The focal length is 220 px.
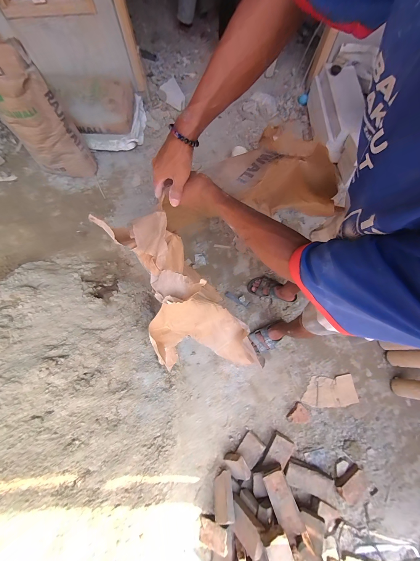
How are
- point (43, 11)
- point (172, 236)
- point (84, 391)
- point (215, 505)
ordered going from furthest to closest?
point (43, 11) → point (215, 505) → point (84, 391) → point (172, 236)

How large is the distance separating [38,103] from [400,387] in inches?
89.04

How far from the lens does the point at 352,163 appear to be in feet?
4.54

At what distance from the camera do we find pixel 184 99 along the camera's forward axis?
1.68 m

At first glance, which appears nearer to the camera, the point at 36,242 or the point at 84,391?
the point at 84,391

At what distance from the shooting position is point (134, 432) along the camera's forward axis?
955mm

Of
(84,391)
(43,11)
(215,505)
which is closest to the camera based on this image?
(84,391)

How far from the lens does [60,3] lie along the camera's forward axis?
1.24 meters

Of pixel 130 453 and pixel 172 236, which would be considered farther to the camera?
pixel 130 453

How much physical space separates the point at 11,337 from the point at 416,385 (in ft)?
6.07

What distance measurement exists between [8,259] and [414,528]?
2.59m

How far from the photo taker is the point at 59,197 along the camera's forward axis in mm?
1428

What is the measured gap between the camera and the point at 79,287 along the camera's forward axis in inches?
43.83

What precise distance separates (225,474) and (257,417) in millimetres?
290

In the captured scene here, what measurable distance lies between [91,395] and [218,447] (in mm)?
666

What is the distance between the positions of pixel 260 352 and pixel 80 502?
0.95 metres

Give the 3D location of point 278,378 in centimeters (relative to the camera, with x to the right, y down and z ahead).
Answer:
(35.6, 50.7, 113.6)

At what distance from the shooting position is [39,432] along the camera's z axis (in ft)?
2.73

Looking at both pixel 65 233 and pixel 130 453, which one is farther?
pixel 65 233

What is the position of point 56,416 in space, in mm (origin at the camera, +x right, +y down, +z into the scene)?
(-604, 533, 865)

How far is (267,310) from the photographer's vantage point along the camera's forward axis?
1241 mm

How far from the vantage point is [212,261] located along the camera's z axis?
1.33 metres

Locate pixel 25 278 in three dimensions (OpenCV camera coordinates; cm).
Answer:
(-87.3, -1.2, 104.1)
